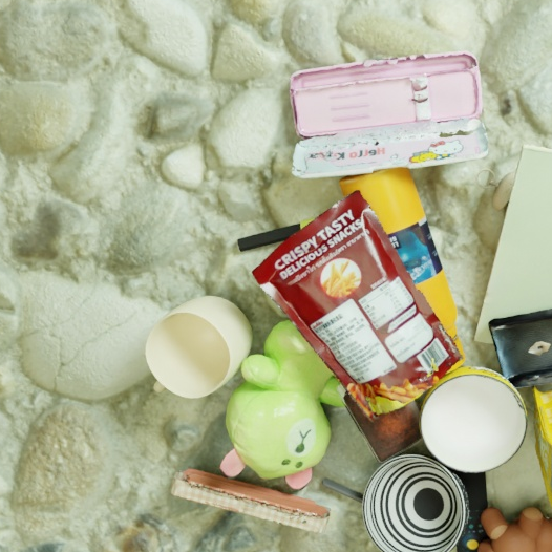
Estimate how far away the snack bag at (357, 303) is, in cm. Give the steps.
Endpoints: (301, 228), (422, 395)
Physical size ≈ 20.9 cm
Apparent size = √((422 - 301)² + (395 - 228)²) = 206 px
Focal length ≈ 960 px
Distance = focal length · physical size / apparent size = 960 · 20.9 / 206 = 97.4 cm
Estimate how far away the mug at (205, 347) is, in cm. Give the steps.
Endpoints: (144, 347), (251, 347)
Physical size ≈ 11.6 cm
Apparent size = 251 - 144 = 107 px
Distance = focal length · physical size / apparent size = 960 · 11.6 / 107 = 104.1 cm
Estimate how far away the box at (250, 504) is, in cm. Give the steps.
Endpoints: (172, 480), (328, 519)
Physical size ≈ 18.5 cm
Apparent size = √((328 - 172)² + (519 - 480)²) = 161 px
Distance = focal length · physical size / apparent size = 960 · 18.5 / 161 = 110.3 cm
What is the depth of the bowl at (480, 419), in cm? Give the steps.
Endpoints: (419, 421), (527, 421)
Physical size ≈ 12.0 cm
Apparent size = 527 - 419 = 108 px
Distance = focal length · physical size / apparent size = 960 · 12.0 / 108 = 106.7 cm
